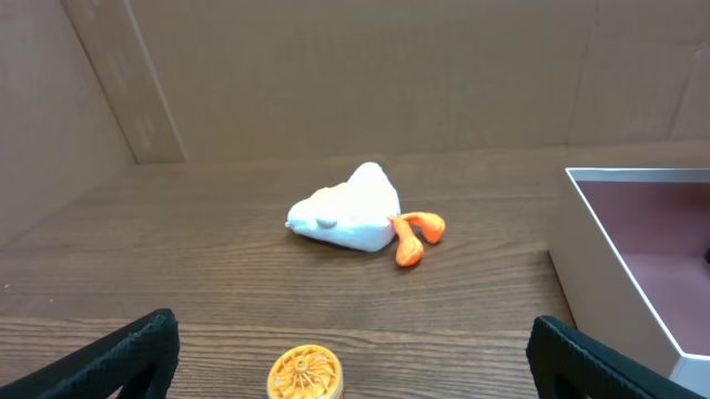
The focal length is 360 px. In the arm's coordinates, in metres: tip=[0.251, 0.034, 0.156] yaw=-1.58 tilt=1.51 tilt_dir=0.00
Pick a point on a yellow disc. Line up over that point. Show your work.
Yellow disc: pixel (306, 370)
Going straight down, the gripper lands: below the picture
Gap right in the picture ≈ -0.047 m
Gap up in the picture ≈ 0.090 m
Picture right, in the arm's axes = (cos(yaw), sin(yaw)) = (cos(-1.58), sin(-1.58)) = (-0.009, -1.000)
Picture up, in the arm's axes = (-sin(yaw), cos(yaw)) = (1.000, -0.009)
Move = gap right × picture right + gap up × picture up = -0.047 × (-0.009, -1.000) + 0.090 × (1.000, -0.009) = (0.090, 0.046) m
Target = tip + move = (0.251, 0.034) + (0.090, 0.046) = (0.341, 0.080) m
Distance to move = √(0.090² + 0.046²) = 0.101 m
Already lined up (within 0.02 m)? 0.101 ≥ 0.02, so no
